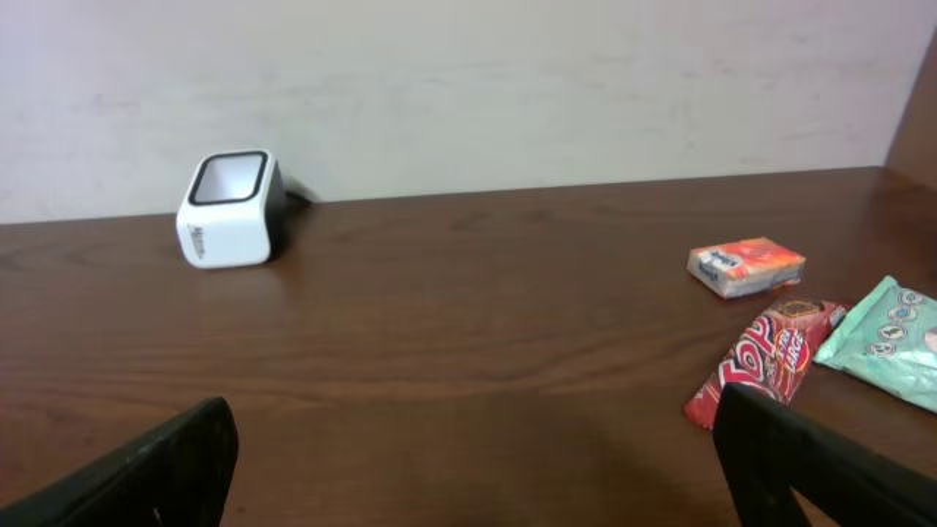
### how much further forward from the jaw tips to the red candy bar
[A] 39.6 cm [B] 18.1 cm
[B] 18.1 cm

### How far must the jaws travel forward to reach the level of the mint-green packet?
[A] 9.5 cm [B] 18.2 cm
[B] 18.2 cm

### How far must the arm move sideways so the gripper is aligned with the red candy bar?
[A] 19.6 cm right [B] 19.6 cm left
[A] 19.6 cm right

### My fingers vs the mint-green packet: how far apart, left to right?
[A] 26.5 cm left [B] 26.5 cm right
[B] 26.5 cm right

